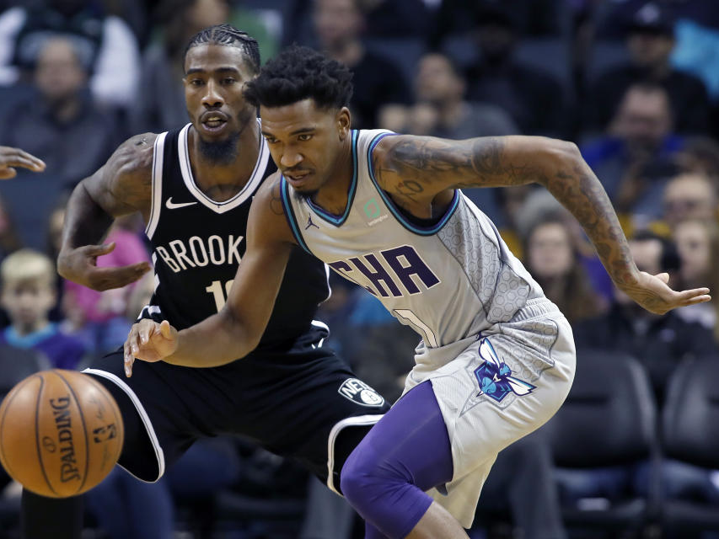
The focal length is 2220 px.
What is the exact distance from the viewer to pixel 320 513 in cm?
1195

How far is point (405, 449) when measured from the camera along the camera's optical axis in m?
7.31

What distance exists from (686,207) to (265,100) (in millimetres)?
7299

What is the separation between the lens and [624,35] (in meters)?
18.0

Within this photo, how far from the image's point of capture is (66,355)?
43.2 feet

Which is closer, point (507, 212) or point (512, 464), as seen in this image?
point (512, 464)

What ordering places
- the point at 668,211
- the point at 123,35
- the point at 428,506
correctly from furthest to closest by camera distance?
the point at 123,35, the point at 668,211, the point at 428,506

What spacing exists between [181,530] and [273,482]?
867 millimetres

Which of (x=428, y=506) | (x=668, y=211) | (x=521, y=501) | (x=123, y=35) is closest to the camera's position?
(x=428, y=506)

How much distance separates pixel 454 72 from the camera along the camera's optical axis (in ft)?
51.3

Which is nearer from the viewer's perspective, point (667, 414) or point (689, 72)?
point (667, 414)

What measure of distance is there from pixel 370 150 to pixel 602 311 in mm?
6113

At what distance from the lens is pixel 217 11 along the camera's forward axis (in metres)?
15.8

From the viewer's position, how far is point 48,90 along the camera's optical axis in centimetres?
1614

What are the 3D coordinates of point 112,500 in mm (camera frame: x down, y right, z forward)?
(1226, -1308, 11737)

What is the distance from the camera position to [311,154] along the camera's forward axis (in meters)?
7.48

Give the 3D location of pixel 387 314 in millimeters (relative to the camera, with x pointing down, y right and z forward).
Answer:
(271, 167, 13349)

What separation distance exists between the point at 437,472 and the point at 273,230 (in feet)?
3.91

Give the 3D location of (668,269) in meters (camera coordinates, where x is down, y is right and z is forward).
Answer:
(0.00, 1.83, 13.15)

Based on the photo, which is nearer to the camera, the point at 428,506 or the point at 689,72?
the point at 428,506

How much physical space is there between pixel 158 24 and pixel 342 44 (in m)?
2.33

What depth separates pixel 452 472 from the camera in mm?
7487

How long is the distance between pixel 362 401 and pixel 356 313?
186 inches
